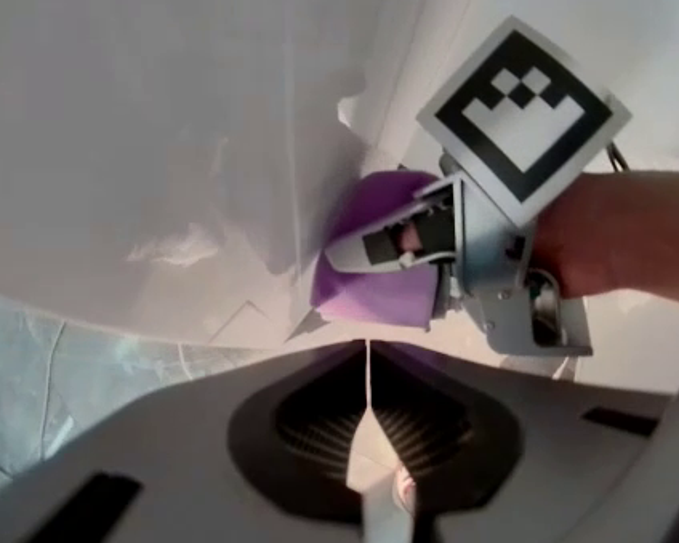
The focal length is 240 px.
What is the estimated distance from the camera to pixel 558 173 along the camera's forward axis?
0.259 feet

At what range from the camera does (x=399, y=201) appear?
0.498ft

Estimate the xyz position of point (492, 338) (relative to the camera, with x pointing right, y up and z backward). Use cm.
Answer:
(9.7, -4.7, -13.9)

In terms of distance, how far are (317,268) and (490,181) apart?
0.488 ft

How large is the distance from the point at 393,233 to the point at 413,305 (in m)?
0.059

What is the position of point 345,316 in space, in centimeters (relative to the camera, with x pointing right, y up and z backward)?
(0.5, -3.9, -21.2)

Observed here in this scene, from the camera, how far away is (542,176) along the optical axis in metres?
0.083

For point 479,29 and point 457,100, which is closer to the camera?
point 457,100

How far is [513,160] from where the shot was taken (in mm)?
87

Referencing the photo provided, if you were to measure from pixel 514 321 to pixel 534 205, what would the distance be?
0.076 m

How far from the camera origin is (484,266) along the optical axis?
11.5 centimetres

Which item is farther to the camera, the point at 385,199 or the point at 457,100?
the point at 385,199

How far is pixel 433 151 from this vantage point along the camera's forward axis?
518 millimetres

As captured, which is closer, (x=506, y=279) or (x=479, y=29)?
(x=506, y=279)

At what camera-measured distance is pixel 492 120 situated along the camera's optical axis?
85 millimetres

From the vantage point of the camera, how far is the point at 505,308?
0.127m

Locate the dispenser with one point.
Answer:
(148, 53)

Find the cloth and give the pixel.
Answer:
[370,282]
